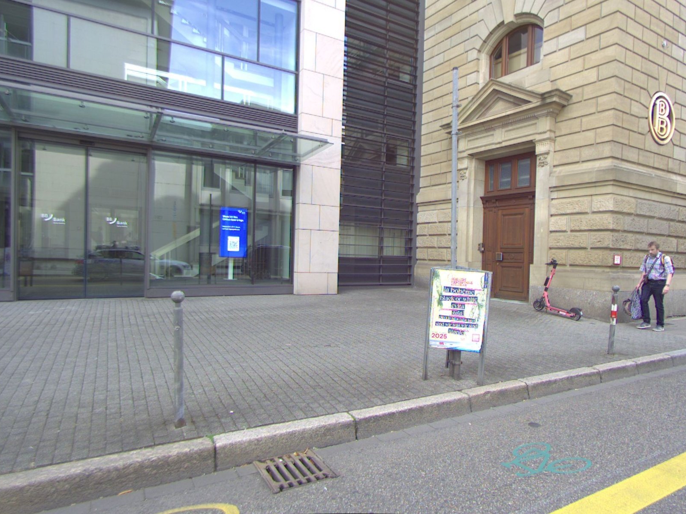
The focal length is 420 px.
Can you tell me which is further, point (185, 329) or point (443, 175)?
point (443, 175)

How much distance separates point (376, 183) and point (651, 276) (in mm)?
7869

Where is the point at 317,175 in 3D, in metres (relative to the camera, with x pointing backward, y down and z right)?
(-11.47, -2.13, -0.69)

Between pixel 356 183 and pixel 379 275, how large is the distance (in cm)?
295

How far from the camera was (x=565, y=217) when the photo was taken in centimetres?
994

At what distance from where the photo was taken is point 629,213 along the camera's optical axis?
376 inches

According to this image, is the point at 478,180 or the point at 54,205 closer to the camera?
the point at 478,180

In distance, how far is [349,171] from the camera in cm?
1319

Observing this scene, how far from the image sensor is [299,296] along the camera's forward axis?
10.5 metres

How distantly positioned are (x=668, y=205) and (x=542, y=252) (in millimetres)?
3455

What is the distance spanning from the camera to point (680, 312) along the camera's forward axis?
10659 millimetres

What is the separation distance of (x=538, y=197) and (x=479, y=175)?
241 centimetres

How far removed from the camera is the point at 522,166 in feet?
37.8

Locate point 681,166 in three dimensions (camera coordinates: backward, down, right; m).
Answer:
(-10.85, -2.29, 8.90)

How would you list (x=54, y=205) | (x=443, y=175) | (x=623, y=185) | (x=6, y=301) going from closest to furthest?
(x=6, y=301) → (x=623, y=185) → (x=443, y=175) → (x=54, y=205)

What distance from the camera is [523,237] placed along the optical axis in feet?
37.5

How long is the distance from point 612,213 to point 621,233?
56 cm

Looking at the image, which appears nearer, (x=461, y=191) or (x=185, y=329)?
(x=185, y=329)

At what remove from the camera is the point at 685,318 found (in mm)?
9823

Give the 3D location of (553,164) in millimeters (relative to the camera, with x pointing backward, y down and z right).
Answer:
(-10218, -2190, 5177)

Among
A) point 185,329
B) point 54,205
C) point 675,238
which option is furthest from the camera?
point 54,205

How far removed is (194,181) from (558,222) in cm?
2479

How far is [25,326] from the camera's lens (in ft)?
20.8
